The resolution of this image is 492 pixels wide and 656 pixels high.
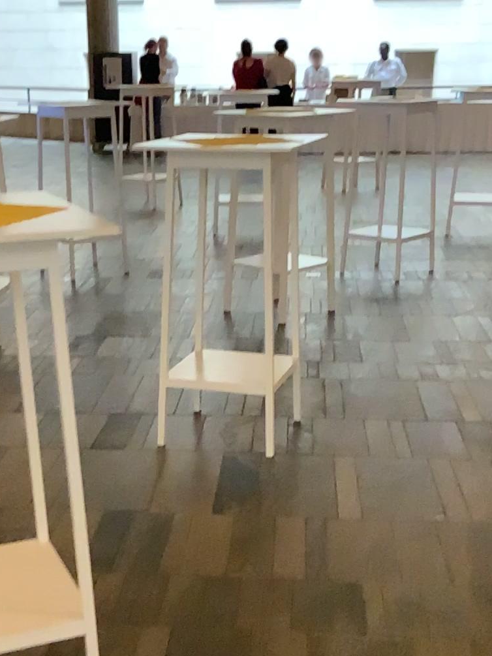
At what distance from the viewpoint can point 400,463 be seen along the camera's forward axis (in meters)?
4.05

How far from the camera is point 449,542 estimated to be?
133 inches

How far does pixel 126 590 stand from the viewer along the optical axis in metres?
3.04

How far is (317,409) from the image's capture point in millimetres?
4643

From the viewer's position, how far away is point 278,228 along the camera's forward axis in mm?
3930

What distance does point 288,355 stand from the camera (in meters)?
4.08

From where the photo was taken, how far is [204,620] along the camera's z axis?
288cm

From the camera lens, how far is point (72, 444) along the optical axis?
218 cm

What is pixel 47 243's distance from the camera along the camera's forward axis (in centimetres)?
224
